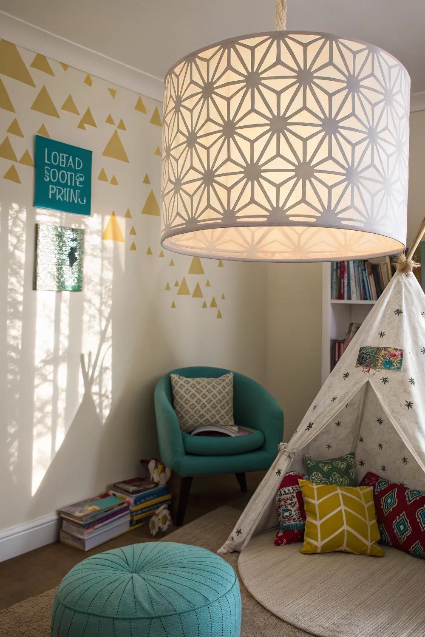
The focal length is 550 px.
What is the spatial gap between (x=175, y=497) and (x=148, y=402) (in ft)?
1.97

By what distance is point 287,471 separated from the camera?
2.70 m

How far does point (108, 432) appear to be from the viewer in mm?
3208

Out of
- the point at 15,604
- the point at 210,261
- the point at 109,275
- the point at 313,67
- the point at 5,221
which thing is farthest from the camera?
the point at 210,261

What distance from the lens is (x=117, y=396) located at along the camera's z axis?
3.25 meters

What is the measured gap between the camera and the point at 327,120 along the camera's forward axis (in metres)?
1.05

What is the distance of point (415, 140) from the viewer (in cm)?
356

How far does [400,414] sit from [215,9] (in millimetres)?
1996

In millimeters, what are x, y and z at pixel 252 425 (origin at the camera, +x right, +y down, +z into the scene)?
(255, 679, 3456)

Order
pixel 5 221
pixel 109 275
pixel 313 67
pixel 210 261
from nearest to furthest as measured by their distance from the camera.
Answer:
pixel 313 67
pixel 5 221
pixel 109 275
pixel 210 261

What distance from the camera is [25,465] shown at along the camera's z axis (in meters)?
2.77

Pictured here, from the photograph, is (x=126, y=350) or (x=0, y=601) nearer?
(x=0, y=601)

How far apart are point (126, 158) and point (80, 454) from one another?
1739mm

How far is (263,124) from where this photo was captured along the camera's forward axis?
106 centimetres

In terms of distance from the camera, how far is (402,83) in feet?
3.82

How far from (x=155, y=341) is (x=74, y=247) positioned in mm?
849

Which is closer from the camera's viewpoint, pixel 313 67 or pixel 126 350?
pixel 313 67

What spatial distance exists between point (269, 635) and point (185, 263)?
2.31m

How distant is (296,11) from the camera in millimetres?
2494

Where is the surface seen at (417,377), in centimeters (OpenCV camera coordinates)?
(93, 27, 247)

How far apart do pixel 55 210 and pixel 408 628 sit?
246 cm

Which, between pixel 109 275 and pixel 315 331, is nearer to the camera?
pixel 109 275

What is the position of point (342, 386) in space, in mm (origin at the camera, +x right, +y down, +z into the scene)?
(627, 329, 2623)
